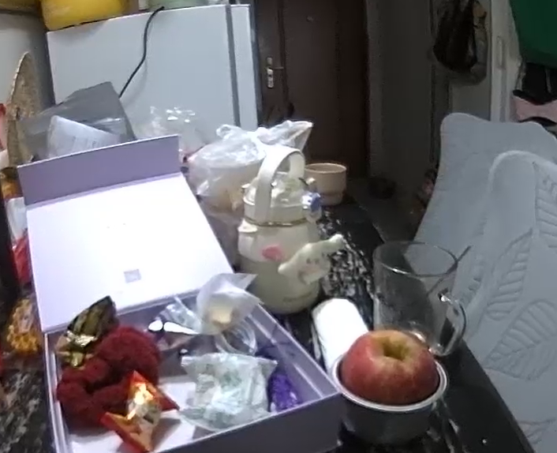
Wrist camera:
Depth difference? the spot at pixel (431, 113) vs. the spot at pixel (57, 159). 260.2 cm.
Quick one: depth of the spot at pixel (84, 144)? 71.3 cm.
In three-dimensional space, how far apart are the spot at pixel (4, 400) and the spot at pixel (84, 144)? 42.5 cm.
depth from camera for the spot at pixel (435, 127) 315.8 cm.
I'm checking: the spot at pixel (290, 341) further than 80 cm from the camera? Nope.
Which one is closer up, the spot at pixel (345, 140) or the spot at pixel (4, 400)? The spot at pixel (4, 400).
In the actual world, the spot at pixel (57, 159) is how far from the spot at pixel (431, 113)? 300.8 cm.
